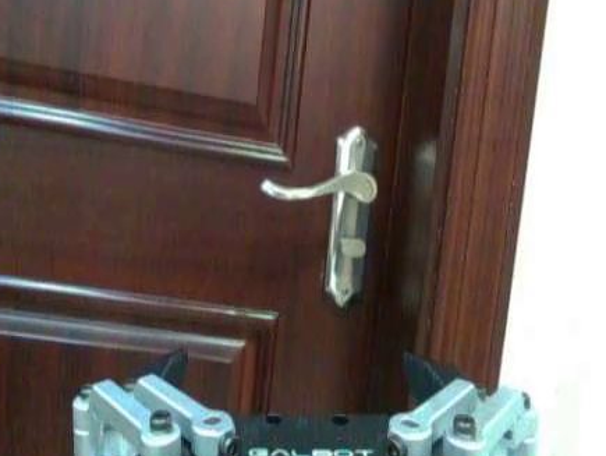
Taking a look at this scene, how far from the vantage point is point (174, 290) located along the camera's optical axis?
1.591 ft

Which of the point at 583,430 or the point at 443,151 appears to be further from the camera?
the point at 583,430

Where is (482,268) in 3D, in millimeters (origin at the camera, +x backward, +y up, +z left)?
(-414, -26, -159)

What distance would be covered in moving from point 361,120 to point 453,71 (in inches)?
4.49

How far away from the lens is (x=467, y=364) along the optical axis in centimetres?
41.9

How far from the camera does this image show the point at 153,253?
47.7 cm

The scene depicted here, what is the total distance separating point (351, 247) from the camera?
1.615ft

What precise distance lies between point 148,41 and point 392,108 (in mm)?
267

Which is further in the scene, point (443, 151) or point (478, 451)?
point (443, 151)

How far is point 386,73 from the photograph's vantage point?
1.651 feet

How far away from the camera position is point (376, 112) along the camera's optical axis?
19.88 inches

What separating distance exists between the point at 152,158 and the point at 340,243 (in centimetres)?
21.2

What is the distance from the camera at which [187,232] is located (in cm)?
48.1

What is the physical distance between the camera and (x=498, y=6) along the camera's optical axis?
40.2 cm

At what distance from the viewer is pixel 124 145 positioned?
0.463 m

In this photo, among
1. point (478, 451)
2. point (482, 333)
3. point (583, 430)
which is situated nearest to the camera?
point (478, 451)

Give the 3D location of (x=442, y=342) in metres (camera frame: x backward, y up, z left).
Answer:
(-0.419, -0.076, -0.125)

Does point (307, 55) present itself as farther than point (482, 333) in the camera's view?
Yes

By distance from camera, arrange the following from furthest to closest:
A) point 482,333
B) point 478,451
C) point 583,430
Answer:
point 583,430 > point 482,333 > point 478,451

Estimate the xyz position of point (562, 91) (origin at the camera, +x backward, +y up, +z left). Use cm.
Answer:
(-43.5, 9.6, -24.1)

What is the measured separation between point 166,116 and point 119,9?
94 millimetres

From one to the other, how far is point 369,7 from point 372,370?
29.9cm

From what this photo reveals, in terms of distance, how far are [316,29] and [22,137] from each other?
318mm
